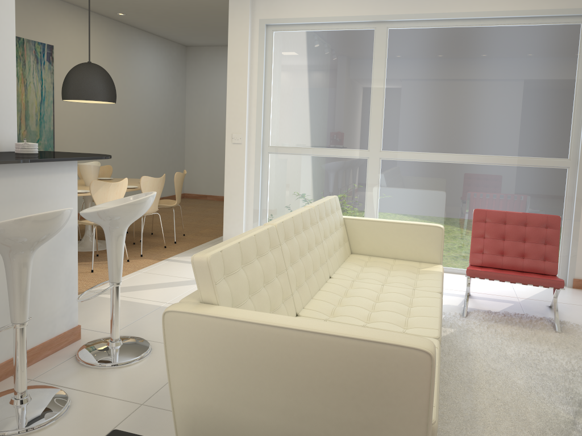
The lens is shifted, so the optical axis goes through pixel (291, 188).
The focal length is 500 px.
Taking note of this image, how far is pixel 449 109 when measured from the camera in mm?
5263

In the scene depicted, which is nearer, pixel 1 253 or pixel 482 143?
pixel 1 253

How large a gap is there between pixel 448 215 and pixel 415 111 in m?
1.16

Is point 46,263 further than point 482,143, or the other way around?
point 482,143

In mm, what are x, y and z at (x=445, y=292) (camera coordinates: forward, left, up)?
(4678, -1435, -971)

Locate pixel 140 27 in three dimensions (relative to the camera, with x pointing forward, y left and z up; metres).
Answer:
(8.81, 2.64, 2.82)

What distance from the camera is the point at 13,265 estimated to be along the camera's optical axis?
2320 mm

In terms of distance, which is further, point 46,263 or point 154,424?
point 46,263

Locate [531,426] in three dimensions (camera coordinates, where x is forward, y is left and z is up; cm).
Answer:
(248, -119, -118)

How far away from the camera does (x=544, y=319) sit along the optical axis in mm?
4018

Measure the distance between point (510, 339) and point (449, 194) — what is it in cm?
202

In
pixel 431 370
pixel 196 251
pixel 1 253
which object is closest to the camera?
pixel 431 370

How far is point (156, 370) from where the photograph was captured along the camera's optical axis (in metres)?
2.93

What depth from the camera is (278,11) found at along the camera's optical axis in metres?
5.65

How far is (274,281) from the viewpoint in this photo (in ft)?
8.09

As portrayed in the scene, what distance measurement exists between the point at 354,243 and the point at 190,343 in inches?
97.1

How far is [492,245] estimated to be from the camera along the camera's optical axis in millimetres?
4357

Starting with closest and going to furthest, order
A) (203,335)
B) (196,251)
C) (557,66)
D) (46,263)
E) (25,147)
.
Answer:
(203,335), (46,263), (25,147), (557,66), (196,251)

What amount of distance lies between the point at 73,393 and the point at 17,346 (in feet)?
1.45

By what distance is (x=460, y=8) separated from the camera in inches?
200

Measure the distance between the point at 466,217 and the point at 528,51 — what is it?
1.76 m

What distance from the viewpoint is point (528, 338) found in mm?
3615

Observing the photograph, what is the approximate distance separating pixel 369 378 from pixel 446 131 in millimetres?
4086
